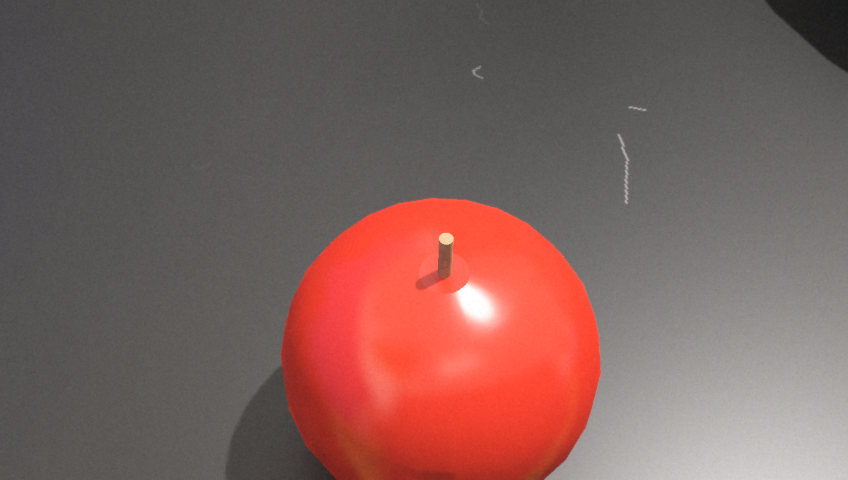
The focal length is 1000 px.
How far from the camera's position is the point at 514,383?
0.175 m

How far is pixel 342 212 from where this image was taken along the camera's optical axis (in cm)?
26.3

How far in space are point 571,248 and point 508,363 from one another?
0.088 meters

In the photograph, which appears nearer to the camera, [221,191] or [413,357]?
[413,357]

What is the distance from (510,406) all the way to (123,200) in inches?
5.36

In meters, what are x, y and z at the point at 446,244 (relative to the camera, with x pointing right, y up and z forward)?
(0.004, -0.001, 0.171)

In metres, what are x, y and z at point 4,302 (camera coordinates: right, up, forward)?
(-0.103, -0.015, 0.245)

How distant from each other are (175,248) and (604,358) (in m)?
0.111

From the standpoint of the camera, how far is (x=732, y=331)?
0.795 ft

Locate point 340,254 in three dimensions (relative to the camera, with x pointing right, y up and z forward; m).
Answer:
(-0.016, -0.003, 0.190)

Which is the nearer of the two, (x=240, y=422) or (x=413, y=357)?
(x=413, y=357)

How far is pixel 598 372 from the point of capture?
195 millimetres

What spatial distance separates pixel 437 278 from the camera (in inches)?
7.05

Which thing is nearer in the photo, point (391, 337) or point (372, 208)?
point (391, 337)

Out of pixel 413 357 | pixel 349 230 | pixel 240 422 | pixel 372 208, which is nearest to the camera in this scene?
pixel 413 357

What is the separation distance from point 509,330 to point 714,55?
0.160m

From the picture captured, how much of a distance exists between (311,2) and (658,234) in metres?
0.132

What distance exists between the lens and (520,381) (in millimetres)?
175

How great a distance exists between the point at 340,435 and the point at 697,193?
0.134m

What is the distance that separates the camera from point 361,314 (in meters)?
0.178

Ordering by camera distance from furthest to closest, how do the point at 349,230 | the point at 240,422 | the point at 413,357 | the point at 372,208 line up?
1. the point at 372,208
2. the point at 240,422
3. the point at 349,230
4. the point at 413,357

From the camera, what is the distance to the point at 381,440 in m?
0.176

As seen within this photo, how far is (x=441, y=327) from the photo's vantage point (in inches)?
6.86
